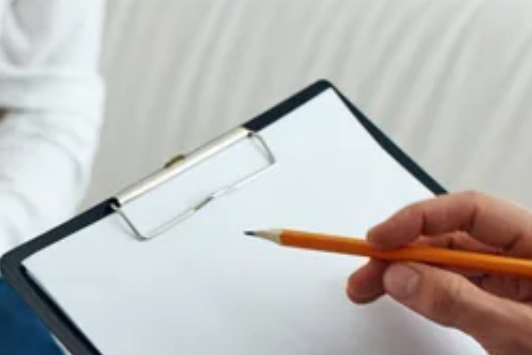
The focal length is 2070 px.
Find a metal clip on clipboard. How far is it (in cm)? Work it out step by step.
Pixel: (180, 170)
Edge pixels: (120, 217), (266, 140)
Apparent size = √((266 - 120)² + (217 - 140)²) = 165 px
Physical size ≈ 8.4 cm
Distance from the camera = focal length · physical size / apparent size = 2070 · 8.4 / 165 = 105.4 cm
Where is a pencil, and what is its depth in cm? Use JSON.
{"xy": [473, 261], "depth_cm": 98.1}
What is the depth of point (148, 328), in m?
1.02
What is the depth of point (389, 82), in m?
1.59
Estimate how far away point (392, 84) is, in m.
1.59
